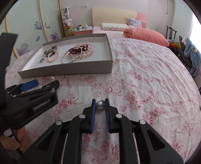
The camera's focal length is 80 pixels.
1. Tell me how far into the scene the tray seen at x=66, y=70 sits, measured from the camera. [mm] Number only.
160
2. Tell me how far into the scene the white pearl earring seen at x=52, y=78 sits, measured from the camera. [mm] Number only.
160
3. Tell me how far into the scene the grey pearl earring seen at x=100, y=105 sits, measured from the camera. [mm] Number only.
117
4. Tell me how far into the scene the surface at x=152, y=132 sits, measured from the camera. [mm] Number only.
47
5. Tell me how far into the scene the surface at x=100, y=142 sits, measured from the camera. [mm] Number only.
87
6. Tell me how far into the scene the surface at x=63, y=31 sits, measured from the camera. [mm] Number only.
1679
